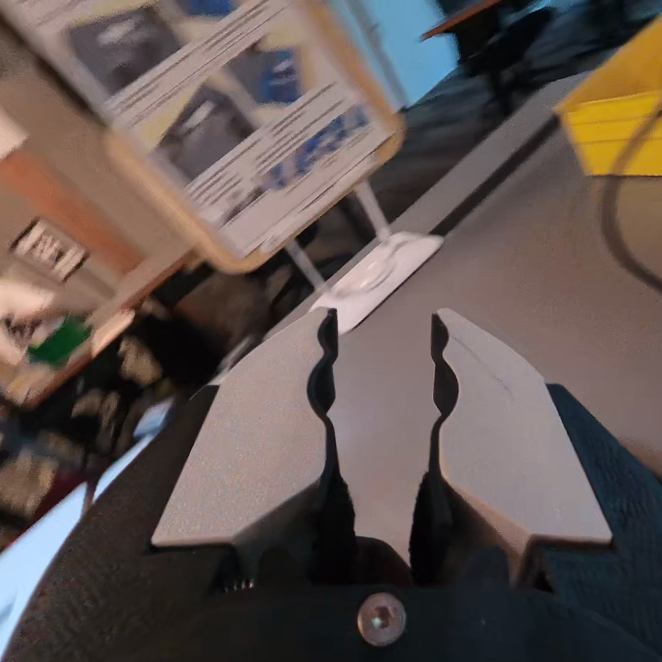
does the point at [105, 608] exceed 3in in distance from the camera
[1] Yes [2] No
2
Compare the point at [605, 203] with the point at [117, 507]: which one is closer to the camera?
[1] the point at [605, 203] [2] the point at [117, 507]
2
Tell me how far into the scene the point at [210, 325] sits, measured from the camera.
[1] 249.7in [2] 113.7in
2
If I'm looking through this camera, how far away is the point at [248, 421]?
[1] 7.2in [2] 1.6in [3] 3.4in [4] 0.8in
3
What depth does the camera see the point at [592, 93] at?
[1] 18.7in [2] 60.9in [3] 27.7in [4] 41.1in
1
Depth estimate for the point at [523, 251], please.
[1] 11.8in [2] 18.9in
2
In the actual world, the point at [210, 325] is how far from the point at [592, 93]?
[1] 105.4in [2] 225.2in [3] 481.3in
1
